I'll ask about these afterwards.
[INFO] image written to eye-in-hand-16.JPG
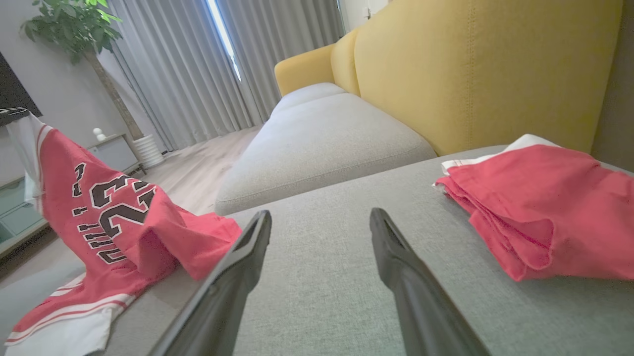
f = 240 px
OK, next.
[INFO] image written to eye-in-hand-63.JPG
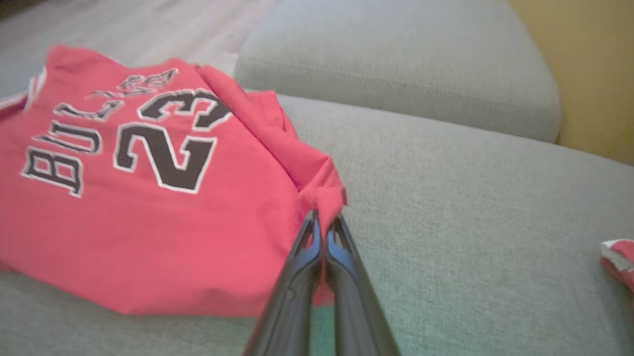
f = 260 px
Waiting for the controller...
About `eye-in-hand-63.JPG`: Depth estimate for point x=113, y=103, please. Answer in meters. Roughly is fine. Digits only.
0.22
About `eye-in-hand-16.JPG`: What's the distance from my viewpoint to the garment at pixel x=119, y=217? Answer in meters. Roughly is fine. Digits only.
0.30
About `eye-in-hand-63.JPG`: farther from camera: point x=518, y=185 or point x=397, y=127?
point x=397, y=127
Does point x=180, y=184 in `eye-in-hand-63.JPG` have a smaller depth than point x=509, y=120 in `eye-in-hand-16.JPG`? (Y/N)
Y
